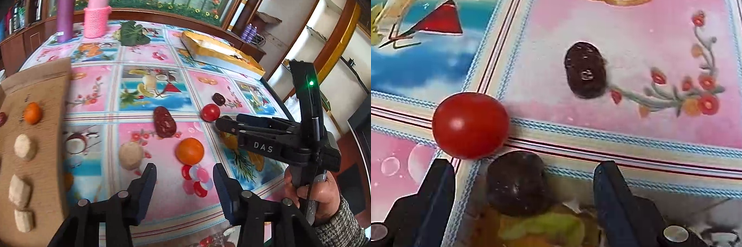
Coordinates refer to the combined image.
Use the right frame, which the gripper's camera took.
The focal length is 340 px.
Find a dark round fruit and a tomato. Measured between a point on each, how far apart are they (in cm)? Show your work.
Dark round fruit: pixel (518, 184), depth ~ 12.2 cm
Tomato: pixel (469, 123), depth ~ 13.0 cm
Difference across the image ~ 2.9 cm
Depth difference = 13.0 - 12.2 = 0.8 cm
Straight-line distance = sqrt(difference across the image**2 + depth difference**2) = sqrt(2.9**2 + 0.8**2) = 3.0 cm
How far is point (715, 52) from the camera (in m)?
0.166
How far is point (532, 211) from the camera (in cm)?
12.6
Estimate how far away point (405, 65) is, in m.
0.183
